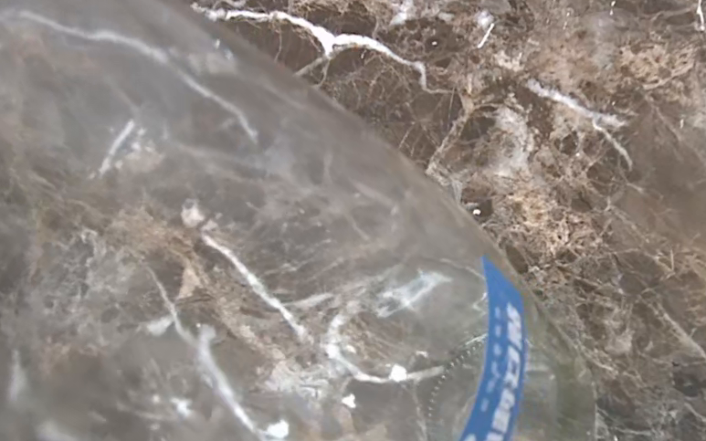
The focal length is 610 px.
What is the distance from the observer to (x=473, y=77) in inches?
11.03

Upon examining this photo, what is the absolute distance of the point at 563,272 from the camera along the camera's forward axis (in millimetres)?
229

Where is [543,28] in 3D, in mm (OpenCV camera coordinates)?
(86, -79, 270)

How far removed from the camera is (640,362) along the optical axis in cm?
20.2

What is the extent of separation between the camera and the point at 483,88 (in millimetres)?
276

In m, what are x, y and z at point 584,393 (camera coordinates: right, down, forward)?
(0.085, 0.059, 0.209)

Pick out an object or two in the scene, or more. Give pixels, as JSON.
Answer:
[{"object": "bottle", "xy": [103, 328]}]

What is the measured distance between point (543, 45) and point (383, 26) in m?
0.08

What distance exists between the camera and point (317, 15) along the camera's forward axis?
33.9cm

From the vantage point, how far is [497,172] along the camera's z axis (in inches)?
10.17

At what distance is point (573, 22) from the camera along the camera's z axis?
264 mm

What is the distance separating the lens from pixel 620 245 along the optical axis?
0.22m

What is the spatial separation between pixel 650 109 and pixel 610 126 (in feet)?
0.06
